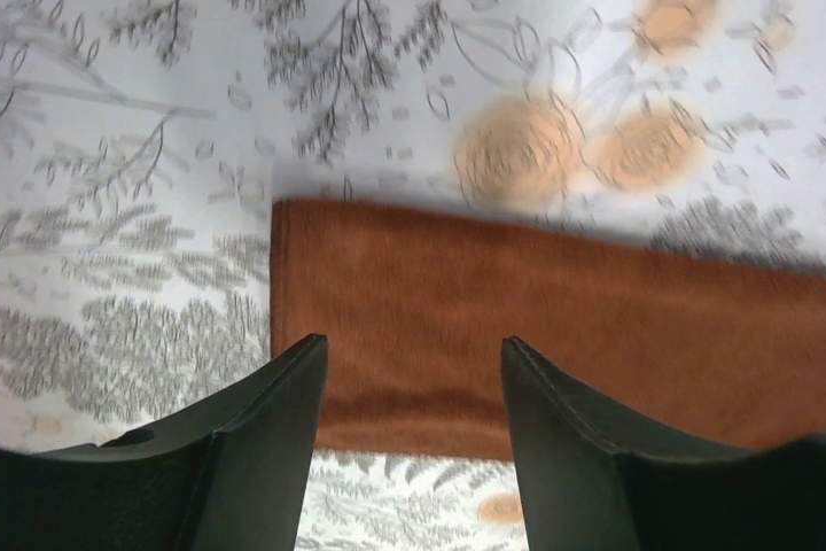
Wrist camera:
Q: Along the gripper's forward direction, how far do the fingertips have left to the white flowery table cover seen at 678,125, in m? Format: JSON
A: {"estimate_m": 0.052}
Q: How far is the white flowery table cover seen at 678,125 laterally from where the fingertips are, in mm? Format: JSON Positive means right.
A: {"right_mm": 81}
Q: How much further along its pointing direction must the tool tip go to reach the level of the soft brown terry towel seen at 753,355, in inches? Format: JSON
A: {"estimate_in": 1.2}
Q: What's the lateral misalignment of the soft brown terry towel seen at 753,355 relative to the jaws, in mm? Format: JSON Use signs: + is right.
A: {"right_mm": 144}
